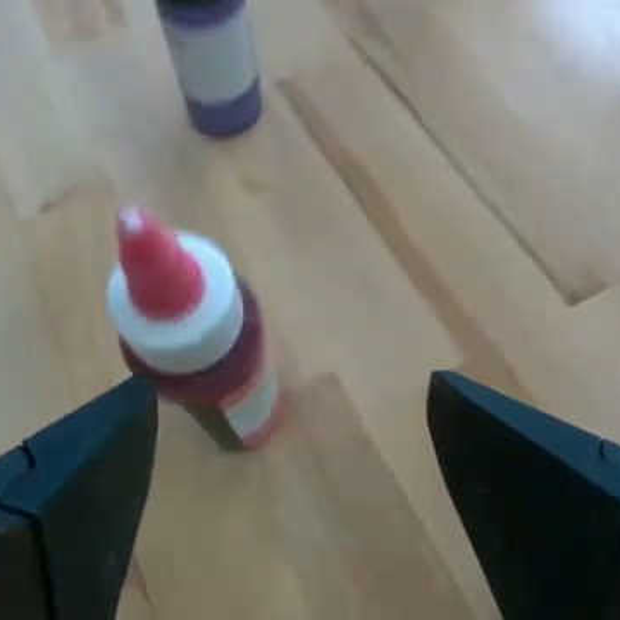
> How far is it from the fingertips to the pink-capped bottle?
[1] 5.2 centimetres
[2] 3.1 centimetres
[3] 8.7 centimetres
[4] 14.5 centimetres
[2] 3.1 centimetres
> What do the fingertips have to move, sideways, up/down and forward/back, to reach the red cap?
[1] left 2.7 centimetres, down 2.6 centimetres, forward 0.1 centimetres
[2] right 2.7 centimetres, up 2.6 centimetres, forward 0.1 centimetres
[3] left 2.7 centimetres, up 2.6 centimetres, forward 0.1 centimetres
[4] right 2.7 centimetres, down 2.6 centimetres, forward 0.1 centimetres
[3] left 2.7 centimetres, up 2.6 centimetres, forward 0.1 centimetres
